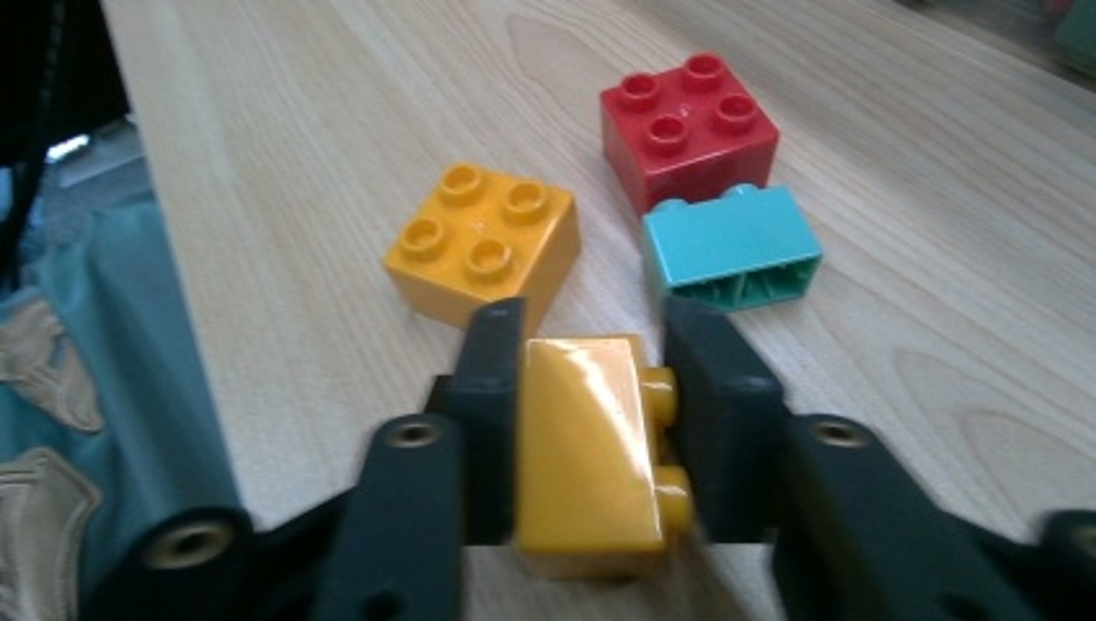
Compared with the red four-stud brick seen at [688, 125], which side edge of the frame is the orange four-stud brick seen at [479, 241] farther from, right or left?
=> right
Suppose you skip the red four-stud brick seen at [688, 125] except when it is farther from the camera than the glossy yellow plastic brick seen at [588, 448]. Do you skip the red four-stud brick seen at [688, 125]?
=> no
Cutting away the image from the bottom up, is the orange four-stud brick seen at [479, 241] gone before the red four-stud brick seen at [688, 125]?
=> yes
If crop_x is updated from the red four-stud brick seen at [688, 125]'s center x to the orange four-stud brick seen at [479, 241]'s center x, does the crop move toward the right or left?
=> left
